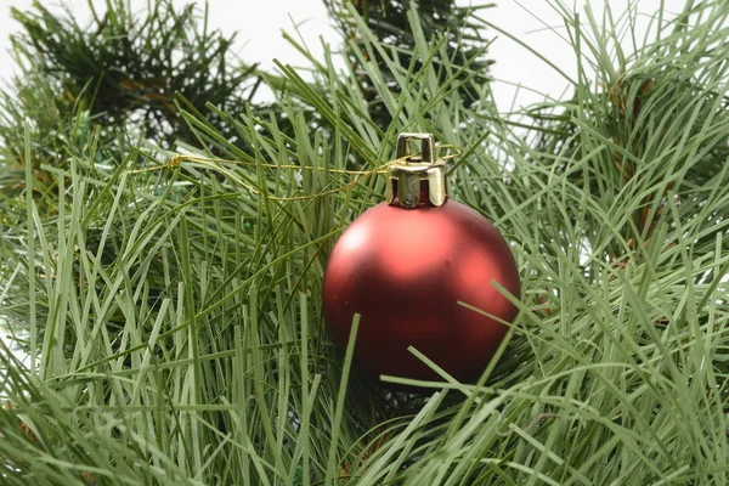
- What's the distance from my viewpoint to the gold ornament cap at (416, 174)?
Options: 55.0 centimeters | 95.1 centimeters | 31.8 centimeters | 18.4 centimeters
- 31.8 centimeters
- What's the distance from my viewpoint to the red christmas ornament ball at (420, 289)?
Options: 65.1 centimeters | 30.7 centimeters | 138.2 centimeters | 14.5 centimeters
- 30.7 centimeters
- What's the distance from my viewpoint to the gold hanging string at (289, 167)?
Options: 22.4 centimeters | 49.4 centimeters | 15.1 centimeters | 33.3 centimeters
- 33.3 centimeters
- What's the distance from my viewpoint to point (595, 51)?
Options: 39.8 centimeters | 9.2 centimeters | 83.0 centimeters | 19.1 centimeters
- 39.8 centimeters
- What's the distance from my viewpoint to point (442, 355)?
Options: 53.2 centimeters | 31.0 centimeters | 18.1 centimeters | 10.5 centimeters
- 31.0 centimeters
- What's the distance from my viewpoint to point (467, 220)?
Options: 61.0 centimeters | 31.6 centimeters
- 31.6 centimeters
